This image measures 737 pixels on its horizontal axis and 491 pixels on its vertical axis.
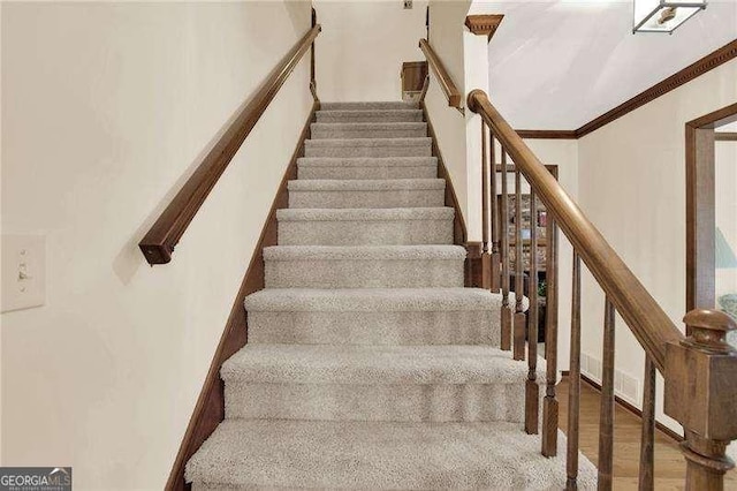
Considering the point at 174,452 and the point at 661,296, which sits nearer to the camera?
the point at 174,452

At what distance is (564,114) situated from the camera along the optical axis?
148 inches

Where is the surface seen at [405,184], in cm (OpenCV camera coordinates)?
(23, -37, 235)

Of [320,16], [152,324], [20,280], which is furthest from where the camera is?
[320,16]

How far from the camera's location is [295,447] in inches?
45.4

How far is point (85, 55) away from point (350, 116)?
2728 millimetres

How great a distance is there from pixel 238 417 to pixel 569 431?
1.05 meters

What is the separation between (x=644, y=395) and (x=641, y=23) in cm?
181

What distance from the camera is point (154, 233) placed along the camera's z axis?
91 centimetres

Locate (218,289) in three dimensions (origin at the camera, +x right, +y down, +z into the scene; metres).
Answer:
(-0.54, 0.16, 1.38)

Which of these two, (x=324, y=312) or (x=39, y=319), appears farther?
(x=324, y=312)

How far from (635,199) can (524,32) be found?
6.59 ft

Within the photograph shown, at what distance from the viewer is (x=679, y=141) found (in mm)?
2908

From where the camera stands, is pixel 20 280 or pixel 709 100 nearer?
pixel 20 280

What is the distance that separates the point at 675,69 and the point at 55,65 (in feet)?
11.9

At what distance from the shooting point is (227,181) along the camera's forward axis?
1.45 metres

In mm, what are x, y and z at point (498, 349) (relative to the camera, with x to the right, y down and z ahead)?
(506, 407, 1501)

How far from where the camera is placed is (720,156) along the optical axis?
3.33 m

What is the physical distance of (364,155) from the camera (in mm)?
2834

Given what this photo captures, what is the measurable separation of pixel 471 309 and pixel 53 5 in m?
1.49

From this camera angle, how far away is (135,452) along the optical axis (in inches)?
36.7

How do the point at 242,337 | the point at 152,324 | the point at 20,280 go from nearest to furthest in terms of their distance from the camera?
the point at 20,280 < the point at 152,324 < the point at 242,337

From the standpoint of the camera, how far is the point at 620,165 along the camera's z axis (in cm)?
358
